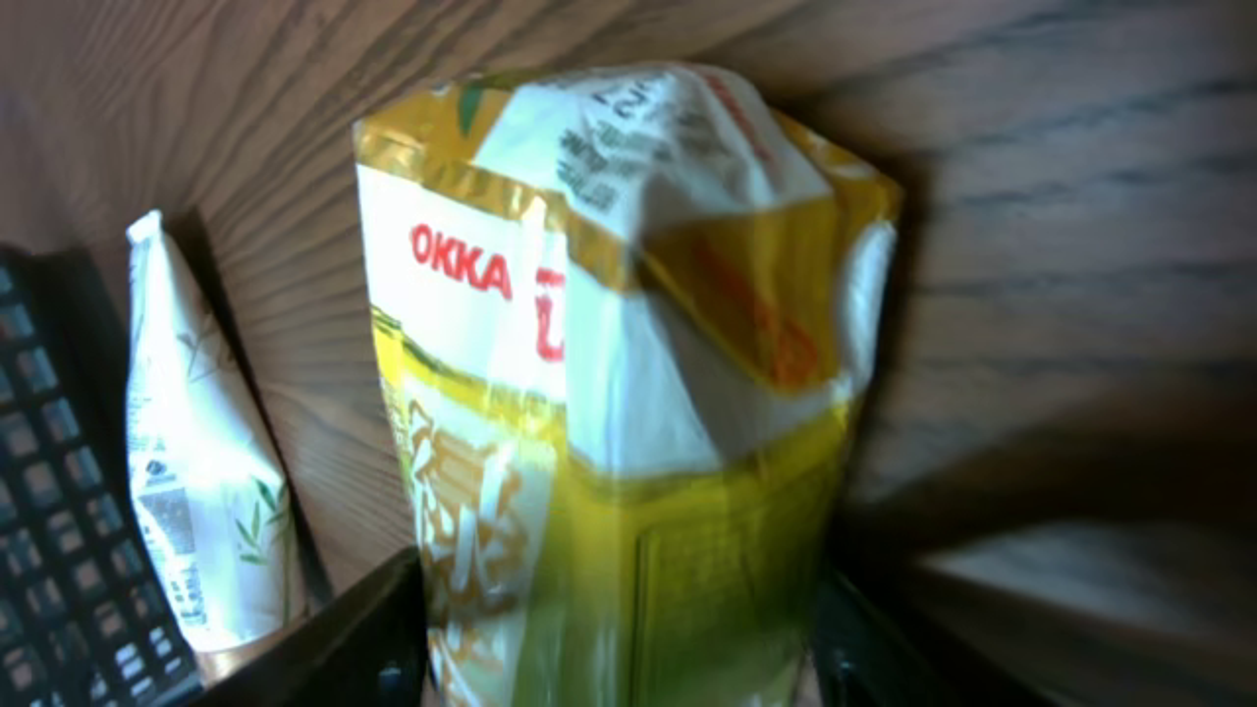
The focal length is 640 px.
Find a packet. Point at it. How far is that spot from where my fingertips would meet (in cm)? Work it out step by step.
Where the fingertips would meet: pixel (621, 585), depth: about 9.5 cm
Packet: pixel (631, 236), depth: about 5.4 cm
Ahead = object depth - fingertip depth = 5.4 - 9.5 = -4.1 cm
Right of the fingertips: about 0.1 cm
Down from the fingertips: about -4.5 cm
Straight-line distance = sqrt(ahead^2 + right^2 + down^2) = sqrt((-4.1)^2 + 0.1^2 + (-4.5)^2) = 6.1 cm
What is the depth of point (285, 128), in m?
0.17
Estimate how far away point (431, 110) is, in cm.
7.1
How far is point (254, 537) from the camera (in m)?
0.28
